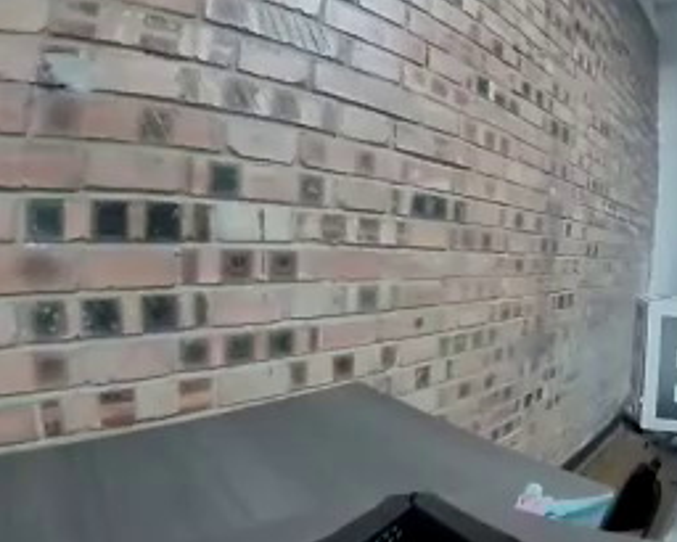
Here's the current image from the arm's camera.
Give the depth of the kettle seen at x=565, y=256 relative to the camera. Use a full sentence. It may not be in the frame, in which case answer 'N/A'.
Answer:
N/A
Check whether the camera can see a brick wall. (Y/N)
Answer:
Y
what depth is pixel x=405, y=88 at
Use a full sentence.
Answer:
As far as I can tell, pixel x=405, y=88 is 75.6 centimeters from the camera.
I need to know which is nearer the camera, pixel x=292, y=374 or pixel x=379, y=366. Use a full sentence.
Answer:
Checking pixel x=292, y=374 against pixel x=379, y=366, the one with less depth is pixel x=292, y=374.
